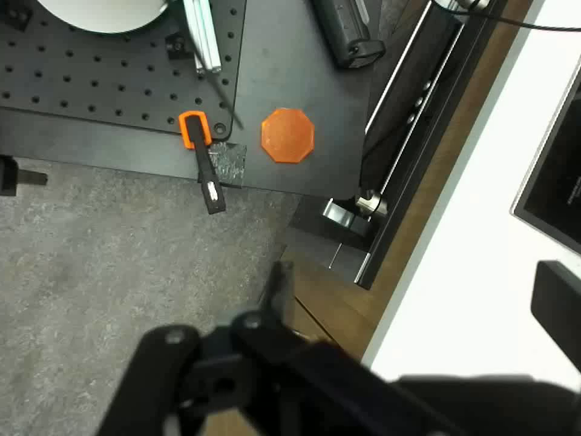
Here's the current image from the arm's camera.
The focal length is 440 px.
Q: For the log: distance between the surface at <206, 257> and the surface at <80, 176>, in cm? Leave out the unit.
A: 39
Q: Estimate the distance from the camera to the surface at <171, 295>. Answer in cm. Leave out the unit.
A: 127
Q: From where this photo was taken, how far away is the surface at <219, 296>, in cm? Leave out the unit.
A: 130
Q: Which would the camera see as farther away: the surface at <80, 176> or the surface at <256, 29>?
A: surface at <80, 176>
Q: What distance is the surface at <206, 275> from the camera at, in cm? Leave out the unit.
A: 128
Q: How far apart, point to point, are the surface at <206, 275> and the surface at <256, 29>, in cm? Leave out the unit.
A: 89
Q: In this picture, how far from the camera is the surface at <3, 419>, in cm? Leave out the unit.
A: 121
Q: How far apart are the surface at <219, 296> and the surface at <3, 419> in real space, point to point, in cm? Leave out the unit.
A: 62
